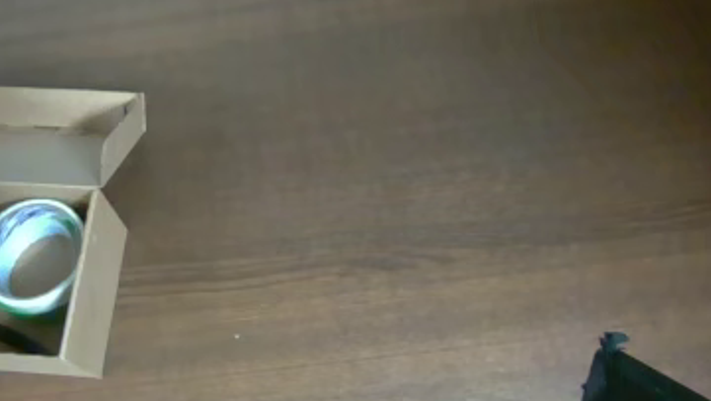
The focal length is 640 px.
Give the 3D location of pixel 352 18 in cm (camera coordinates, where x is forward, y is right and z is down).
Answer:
(69.4, -0.4, -19.9)

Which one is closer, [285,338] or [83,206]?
[83,206]

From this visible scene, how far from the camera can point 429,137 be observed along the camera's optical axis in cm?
64.6

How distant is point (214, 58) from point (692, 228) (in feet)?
1.600

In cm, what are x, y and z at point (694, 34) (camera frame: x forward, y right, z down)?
(72.1, 35.9, -17.9)

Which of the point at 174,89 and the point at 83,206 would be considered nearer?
the point at 83,206

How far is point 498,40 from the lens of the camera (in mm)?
698

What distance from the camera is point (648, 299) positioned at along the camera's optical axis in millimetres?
601

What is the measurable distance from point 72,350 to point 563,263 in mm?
422

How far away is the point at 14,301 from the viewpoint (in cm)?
48.3

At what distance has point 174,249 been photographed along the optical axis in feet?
1.896

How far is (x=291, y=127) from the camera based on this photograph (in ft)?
2.088

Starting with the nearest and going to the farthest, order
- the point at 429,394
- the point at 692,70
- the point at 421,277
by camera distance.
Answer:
the point at 429,394 < the point at 421,277 < the point at 692,70

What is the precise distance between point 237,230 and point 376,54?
0.241 meters

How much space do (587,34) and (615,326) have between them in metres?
0.311

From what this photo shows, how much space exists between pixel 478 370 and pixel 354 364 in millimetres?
103

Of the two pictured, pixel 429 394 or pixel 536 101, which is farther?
pixel 536 101

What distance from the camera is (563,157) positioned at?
649 mm

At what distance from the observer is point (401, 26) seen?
696 mm

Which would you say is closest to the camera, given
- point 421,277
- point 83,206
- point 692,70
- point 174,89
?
point 83,206

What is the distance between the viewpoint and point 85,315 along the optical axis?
0.477 meters

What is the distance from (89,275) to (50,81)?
269 mm

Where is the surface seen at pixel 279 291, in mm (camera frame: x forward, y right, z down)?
(572, -69, 80)
